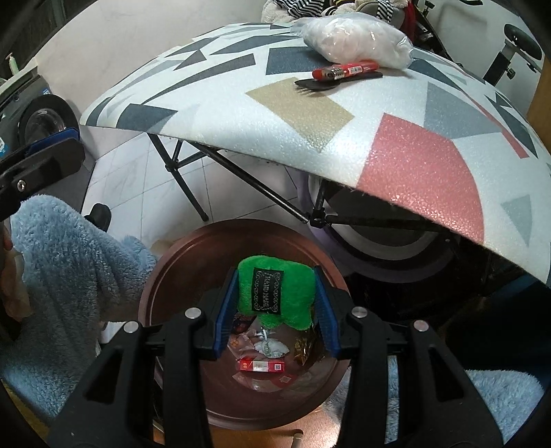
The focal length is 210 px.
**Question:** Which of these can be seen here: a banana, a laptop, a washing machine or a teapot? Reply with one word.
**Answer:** Washer

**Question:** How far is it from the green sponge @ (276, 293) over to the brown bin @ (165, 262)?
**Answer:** They're about 8.0 inches apart.

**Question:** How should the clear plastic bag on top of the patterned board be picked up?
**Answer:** Gently pinch a loose fold and lift.

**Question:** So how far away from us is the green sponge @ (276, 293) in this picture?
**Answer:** About 4.1 inches from the camera.

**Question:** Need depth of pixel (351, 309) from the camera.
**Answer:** Its depth is about 3.0 inches.

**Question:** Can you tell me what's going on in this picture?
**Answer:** Black gripper fingers hold a fuzzy green item with a black patch above a round brown tub of small objects, beneath an ironing board with a geometric pattern.

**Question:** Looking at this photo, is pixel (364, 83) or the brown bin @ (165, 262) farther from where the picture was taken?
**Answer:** That would be the brown bin @ (165, 262).

